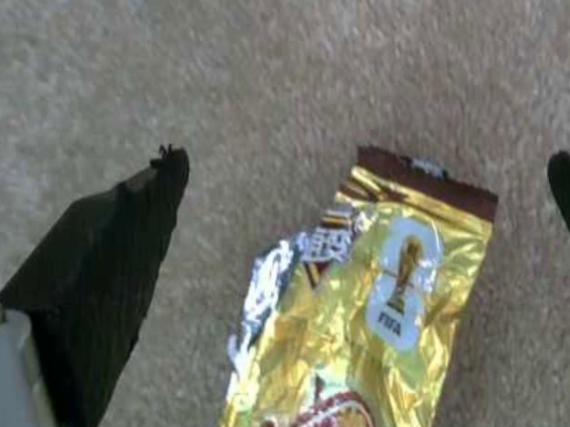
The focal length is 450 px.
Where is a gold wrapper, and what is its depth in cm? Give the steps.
Position in the image: (376, 300)
Endpoints: (282, 296), (451, 349)
Apparent size = sqrt((451 - 282)**2 + (349 - 296)**2) = 177 px
True size ~ 6.0 cm
Distance from the camera = focal length * true size / apparent size = 450 * 6.0 / 177 = 15.3 cm
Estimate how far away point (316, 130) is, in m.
0.188
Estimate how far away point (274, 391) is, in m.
0.158
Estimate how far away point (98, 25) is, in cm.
18.3
